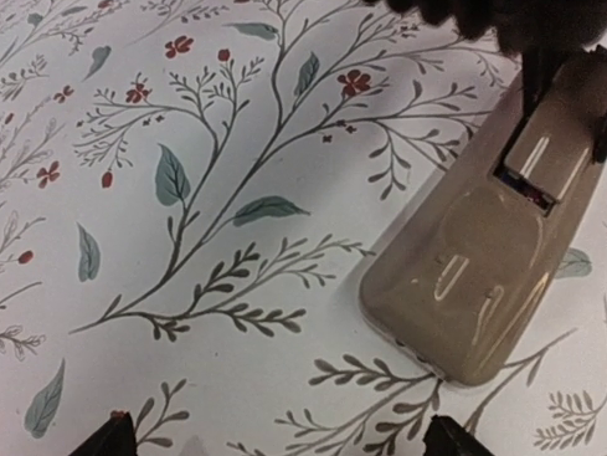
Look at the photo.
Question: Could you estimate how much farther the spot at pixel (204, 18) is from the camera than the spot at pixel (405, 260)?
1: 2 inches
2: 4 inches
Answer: 2

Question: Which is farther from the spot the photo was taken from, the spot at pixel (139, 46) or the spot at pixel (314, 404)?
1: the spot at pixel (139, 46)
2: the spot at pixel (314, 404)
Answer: 1

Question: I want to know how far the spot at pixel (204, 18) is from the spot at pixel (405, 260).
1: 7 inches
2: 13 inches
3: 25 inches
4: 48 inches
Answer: 1

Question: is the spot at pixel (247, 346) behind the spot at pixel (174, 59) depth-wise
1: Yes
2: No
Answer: 2

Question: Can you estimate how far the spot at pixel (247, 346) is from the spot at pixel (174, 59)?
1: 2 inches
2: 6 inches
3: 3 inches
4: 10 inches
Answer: 2

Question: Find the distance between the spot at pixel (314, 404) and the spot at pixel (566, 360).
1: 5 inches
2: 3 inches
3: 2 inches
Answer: 2

